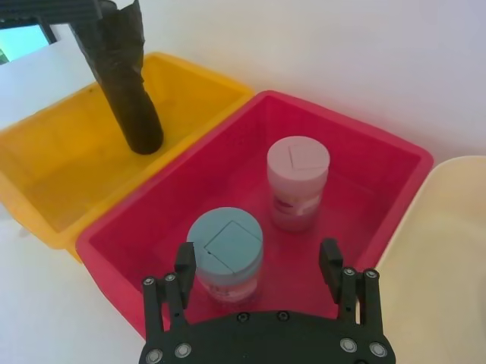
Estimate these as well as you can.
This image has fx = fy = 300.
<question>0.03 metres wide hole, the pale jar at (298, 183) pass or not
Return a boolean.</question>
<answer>False</answer>
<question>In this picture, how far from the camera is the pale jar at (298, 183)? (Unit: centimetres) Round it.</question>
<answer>23 centimetres.</answer>
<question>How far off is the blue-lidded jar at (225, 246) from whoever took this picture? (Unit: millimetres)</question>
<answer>190 millimetres.</answer>
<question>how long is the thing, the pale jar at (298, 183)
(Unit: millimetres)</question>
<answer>87 millimetres.</answer>
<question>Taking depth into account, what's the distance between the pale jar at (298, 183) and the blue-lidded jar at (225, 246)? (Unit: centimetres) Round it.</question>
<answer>8 centimetres.</answer>
